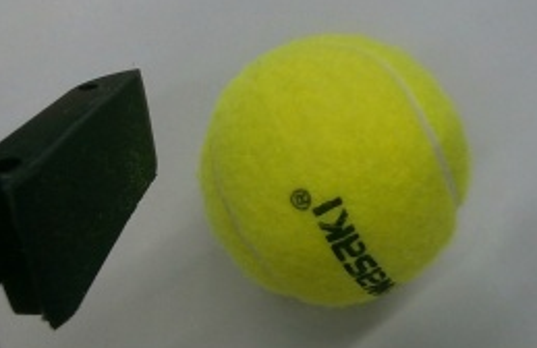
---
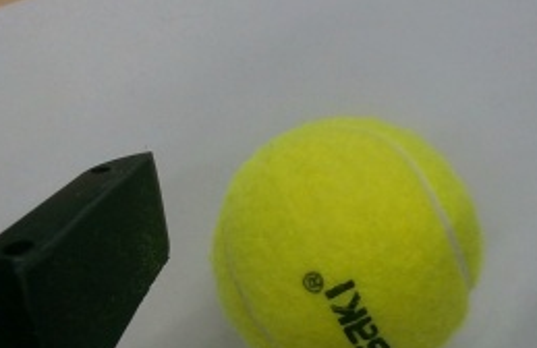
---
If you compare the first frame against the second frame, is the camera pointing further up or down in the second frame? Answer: up
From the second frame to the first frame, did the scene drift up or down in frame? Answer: up
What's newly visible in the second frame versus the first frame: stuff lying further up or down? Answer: up
